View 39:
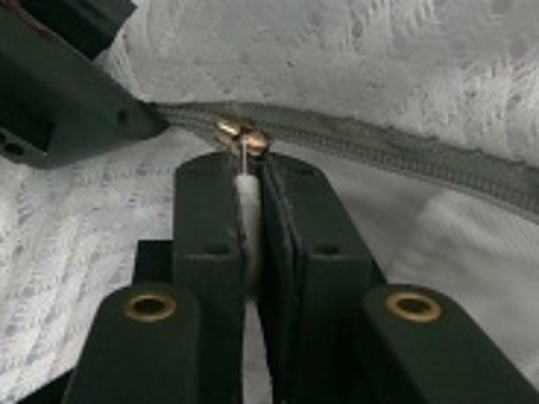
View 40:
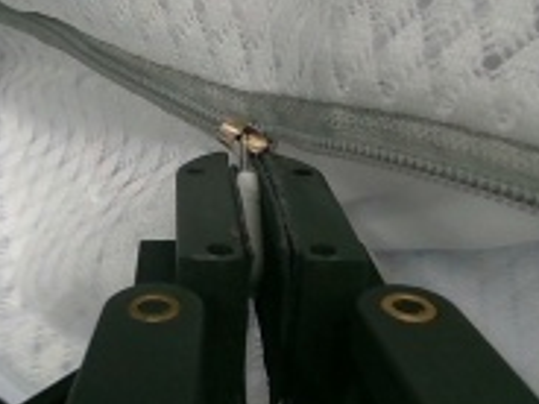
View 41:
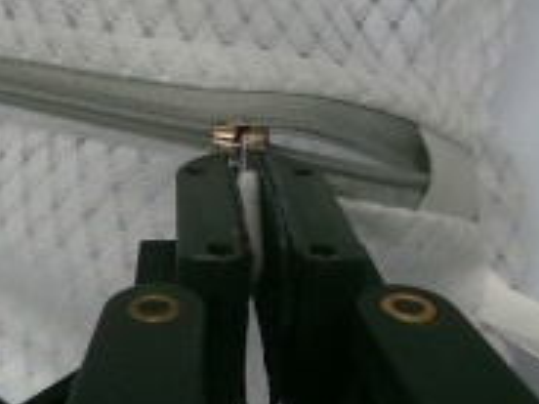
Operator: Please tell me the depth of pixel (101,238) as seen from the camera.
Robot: 12.3 centimetres
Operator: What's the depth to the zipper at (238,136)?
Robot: 11.8 centimetres
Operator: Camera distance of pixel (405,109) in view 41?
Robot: 11.4 centimetres
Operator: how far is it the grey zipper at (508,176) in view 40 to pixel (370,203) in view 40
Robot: 2.9 centimetres
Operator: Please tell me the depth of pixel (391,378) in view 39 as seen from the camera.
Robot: 6.3 centimetres
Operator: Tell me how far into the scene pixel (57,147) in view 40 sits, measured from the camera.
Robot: 14.7 centimetres
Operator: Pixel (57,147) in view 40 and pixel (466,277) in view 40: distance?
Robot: 9.4 centimetres
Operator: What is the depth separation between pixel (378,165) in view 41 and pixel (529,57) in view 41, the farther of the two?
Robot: 5.4 centimetres
